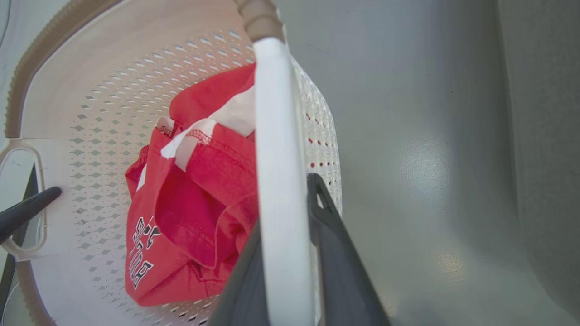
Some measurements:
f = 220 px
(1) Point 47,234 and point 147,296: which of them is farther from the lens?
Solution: Point 47,234.
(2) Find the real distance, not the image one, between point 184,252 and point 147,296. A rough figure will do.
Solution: 58 mm.
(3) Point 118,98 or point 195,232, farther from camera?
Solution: Point 118,98.
